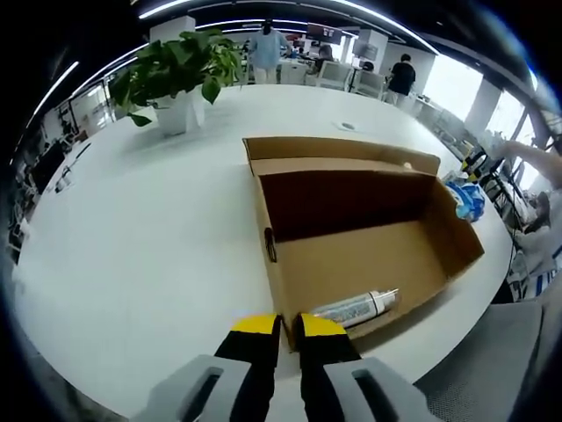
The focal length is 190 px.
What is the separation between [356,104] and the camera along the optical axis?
2.231ft

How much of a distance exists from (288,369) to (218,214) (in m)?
0.22

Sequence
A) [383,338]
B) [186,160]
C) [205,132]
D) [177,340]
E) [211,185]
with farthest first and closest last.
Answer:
[205,132] > [186,160] > [211,185] > [383,338] > [177,340]

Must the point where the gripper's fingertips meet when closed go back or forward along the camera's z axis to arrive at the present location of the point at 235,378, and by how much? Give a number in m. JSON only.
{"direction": "back", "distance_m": 0.076}

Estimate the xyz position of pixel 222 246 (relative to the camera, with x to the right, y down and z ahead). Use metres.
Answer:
(-0.085, 0.022, 0.224)

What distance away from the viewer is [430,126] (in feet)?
9.22

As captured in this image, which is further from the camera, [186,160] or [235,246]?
[186,160]

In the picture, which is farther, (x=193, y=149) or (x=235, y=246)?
(x=193, y=149)

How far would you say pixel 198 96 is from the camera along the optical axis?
0.34 m

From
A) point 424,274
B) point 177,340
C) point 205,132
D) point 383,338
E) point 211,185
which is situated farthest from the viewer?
point 205,132

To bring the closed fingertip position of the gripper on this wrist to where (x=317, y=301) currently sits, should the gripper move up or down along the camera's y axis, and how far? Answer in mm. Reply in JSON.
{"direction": "down", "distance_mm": 30}

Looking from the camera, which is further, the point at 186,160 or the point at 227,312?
the point at 186,160

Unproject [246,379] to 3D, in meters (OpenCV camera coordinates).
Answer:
(-0.016, 0.054, 0.049)

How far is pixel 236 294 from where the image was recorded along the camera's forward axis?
0.19m

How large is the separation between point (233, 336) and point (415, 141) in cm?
79.4

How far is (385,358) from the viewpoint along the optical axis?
0.519 ft

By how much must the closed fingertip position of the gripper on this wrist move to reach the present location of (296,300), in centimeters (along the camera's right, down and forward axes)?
(1.0, 2.7, 6.8)

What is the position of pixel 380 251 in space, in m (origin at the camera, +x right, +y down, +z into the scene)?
(0.128, 0.032, 0.238)

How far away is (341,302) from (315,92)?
0.91 meters

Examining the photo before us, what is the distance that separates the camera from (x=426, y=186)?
24.2cm

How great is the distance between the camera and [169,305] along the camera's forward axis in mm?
172

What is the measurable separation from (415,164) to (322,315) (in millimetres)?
312

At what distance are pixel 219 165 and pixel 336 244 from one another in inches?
9.86

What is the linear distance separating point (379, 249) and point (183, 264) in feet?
0.87

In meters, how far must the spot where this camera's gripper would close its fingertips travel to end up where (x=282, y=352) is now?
0.09

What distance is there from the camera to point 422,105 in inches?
107.29

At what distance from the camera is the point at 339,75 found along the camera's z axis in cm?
183.1
